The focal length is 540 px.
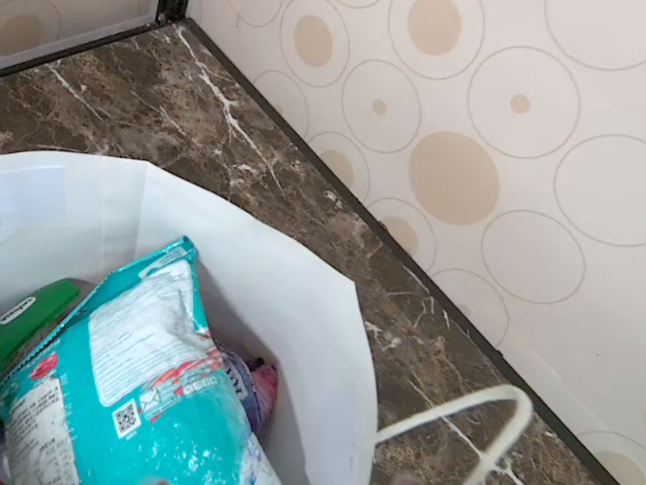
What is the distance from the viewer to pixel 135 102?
0.604 metres

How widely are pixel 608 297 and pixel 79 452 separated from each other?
50.6 cm

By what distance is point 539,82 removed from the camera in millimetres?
508

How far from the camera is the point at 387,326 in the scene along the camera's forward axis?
595 mm

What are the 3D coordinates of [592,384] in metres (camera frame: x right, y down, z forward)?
(0.284, 0.139, 0.620)

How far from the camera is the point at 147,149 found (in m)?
0.578

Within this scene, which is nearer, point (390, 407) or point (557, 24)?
point (557, 24)

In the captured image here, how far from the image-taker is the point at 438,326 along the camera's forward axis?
62.5 centimetres

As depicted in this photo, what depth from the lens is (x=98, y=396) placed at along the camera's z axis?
9.85 inches

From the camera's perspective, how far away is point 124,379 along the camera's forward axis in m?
0.250

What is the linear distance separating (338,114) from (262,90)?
125 millimetres

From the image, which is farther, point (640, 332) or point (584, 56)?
point (640, 332)

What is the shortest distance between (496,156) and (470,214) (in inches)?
2.90

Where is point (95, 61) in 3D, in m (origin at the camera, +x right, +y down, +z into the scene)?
(-0.271, -0.202, 0.609)

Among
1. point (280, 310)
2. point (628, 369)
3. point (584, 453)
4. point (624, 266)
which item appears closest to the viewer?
point (280, 310)

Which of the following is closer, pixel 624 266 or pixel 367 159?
pixel 624 266

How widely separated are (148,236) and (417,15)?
0.379 m

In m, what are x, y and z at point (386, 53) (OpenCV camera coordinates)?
(0.067, -0.194, 0.589)

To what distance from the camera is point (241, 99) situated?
679 mm

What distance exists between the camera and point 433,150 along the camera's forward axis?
60.8cm

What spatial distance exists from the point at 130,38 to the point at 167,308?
499 mm

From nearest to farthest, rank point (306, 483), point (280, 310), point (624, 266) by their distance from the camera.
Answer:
point (306, 483) → point (280, 310) → point (624, 266)

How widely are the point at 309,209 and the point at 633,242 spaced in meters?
0.320
